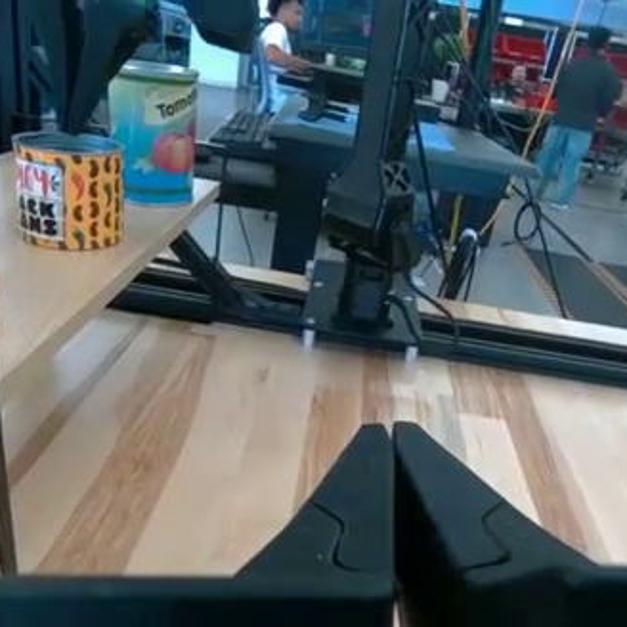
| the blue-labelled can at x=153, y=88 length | 0.098 metres |
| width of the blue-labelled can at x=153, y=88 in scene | 0.061 metres |
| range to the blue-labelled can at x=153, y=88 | 0.435 metres |
